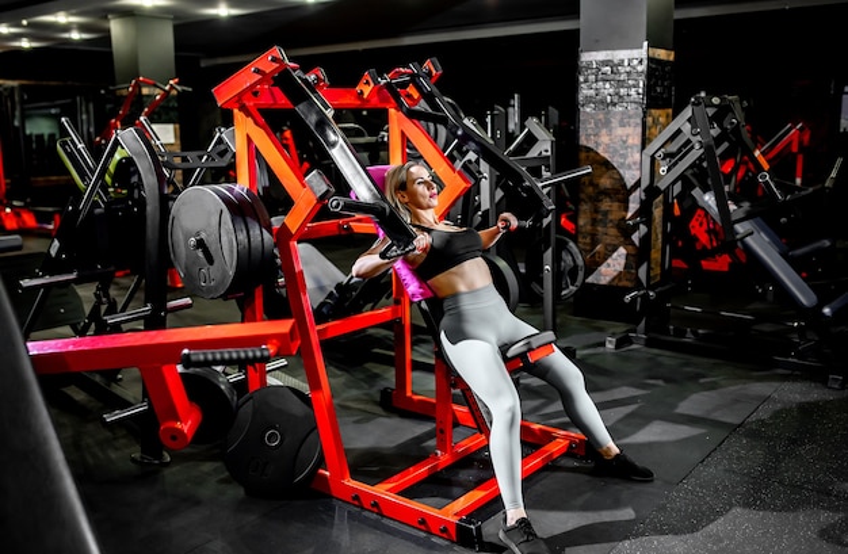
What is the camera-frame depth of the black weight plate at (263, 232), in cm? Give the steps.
Opposite edges: (244, 186), (264, 282)
Actual span parallel to the image plane ≈ 38.4 cm
Apparent span = √((264 − 244)² + (282 − 186)²) = 98 px
Focal length ≈ 730 px
Depth = focal length × actual span / apparent span = 730 × 38.4 / 98 = 286.0 cm
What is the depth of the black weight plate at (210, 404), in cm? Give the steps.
Opposite edges: (204, 367), (218, 441)
Actual span parallel to the image plane ≈ 29.2 cm
Apparent span = √((218 − 204)² + (441 − 367)²) = 75 px
Depth = focal length × actual span / apparent span = 730 × 29.2 / 75 = 284.2 cm
